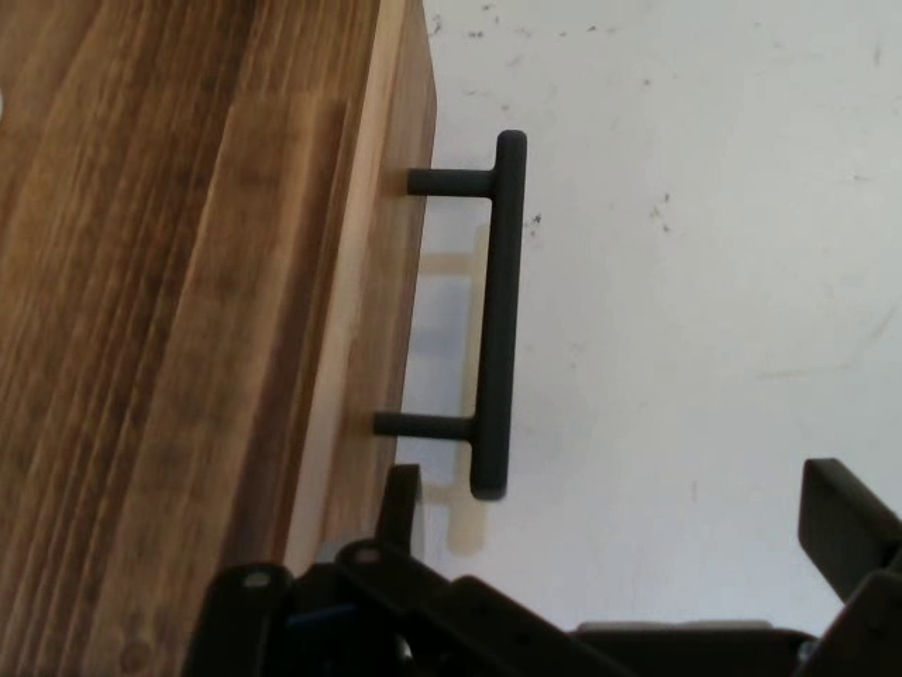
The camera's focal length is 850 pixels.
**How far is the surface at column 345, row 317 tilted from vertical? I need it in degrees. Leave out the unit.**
21

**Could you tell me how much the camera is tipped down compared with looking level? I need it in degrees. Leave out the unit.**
60

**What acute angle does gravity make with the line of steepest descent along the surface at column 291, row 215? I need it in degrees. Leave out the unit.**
82

